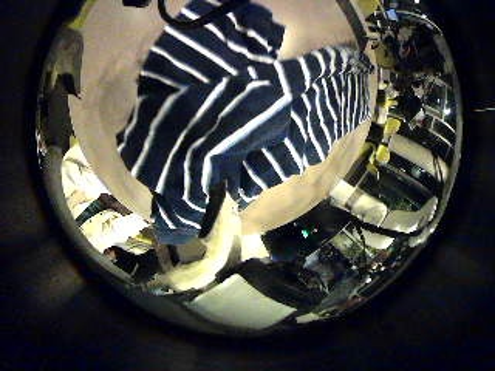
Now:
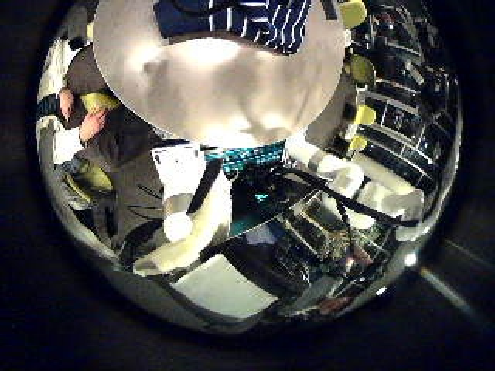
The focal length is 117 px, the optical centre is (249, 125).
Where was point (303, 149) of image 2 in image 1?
[341, 191]
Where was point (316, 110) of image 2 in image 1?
[353, 159]
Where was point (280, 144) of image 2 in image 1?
hidden
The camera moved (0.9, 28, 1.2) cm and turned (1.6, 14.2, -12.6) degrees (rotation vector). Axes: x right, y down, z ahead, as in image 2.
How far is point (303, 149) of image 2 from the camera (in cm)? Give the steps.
Same point in image 1: (341, 191)
Lens distortion: too large to triangulate
Estimated depth ≈ 43.8 cm
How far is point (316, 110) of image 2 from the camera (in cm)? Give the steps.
Same point in image 1: (353, 159)
Lens distortion: too large to triangulate
Estimated depth ≈ 41.8 cm
